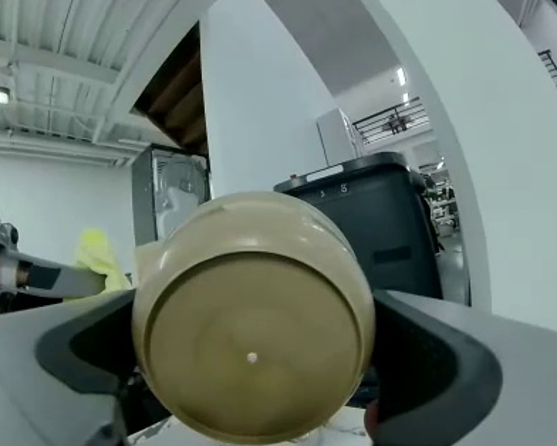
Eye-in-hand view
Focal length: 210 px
<question>Is the bowl near (252, 343) in front of the point at (299, 134), as seen from the camera?</question>
<answer>Yes.</answer>
<question>If I'm looking through this camera, how far away is the point at (439, 100)? Report lengths in mm. A rough figure will do. Answer in a sentence.</question>
<answer>In camera coordinates, the point at (439, 100) has a depth of 279 millimeters.</answer>
<question>Does the point at (330, 317) or the point at (138, 17) sit farther from the camera? Answer in a sentence.</question>
<answer>Out of the point at (330, 317) and the point at (138, 17), the one further from the camera is the point at (138, 17).</answer>
<question>Work out how much farther the point at (78, 149) lies from the camera than the point at (321, 370) does. Report lengths in mm. A rough figure will do. Answer in a sentence.</question>
<answer>From the viewpoint, the point at (78, 149) is farther than the point at (321, 370) by approximately 2010 millimeters.</answer>
